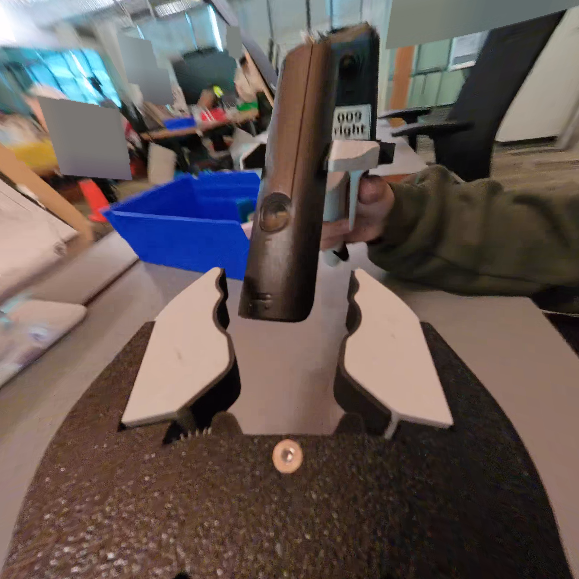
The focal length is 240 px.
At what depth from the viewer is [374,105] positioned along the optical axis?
0.225 meters

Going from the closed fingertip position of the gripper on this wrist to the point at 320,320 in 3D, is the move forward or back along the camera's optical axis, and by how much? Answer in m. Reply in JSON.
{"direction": "forward", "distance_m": 0.142}

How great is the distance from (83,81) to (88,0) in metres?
1.285

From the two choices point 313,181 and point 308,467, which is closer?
point 308,467

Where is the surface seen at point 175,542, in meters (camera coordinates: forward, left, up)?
(0.039, 0.018, -0.040)

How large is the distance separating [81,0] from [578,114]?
7.843 meters

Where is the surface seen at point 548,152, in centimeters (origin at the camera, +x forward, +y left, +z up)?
(273.2, -291.5, 154.5)

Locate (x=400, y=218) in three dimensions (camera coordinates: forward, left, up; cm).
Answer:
(26.0, -11.9, 7.6)

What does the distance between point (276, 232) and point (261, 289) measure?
0.030m

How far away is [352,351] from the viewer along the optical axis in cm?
7.7

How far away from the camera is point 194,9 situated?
4840 millimetres

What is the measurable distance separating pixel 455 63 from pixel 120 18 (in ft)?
22.441

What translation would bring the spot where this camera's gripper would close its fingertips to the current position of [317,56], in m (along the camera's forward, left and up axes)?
(0.002, -0.017, 0.129)

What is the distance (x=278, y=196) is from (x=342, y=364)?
9.5cm

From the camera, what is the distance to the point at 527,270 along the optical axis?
9.99 inches

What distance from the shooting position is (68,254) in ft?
0.990

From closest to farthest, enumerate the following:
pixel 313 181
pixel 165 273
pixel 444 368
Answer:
pixel 444 368
pixel 313 181
pixel 165 273

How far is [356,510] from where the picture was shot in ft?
0.138

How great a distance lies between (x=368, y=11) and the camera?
181.35 inches

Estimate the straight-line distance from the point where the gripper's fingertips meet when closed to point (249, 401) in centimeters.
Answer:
14.1

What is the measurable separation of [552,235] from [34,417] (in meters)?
0.542

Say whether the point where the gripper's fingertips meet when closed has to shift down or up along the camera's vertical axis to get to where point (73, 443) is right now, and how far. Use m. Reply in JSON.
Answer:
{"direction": "down", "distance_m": 0.045}

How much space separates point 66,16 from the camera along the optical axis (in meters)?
4.531

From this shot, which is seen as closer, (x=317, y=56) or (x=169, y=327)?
(x=169, y=327)

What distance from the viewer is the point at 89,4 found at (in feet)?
14.728

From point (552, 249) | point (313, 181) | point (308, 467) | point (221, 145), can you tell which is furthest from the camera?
point (221, 145)

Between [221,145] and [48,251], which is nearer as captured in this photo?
[48,251]
